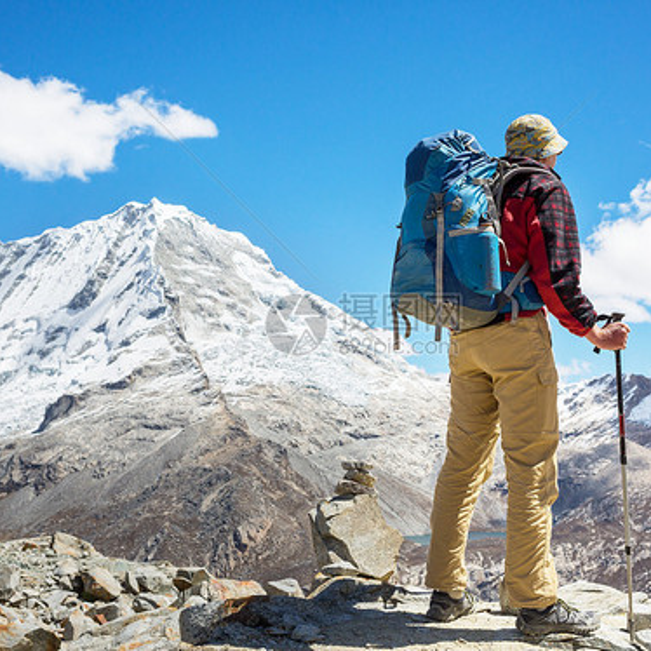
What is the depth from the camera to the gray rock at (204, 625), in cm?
375.8
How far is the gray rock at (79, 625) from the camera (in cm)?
507.4
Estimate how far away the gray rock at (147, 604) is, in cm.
679.3
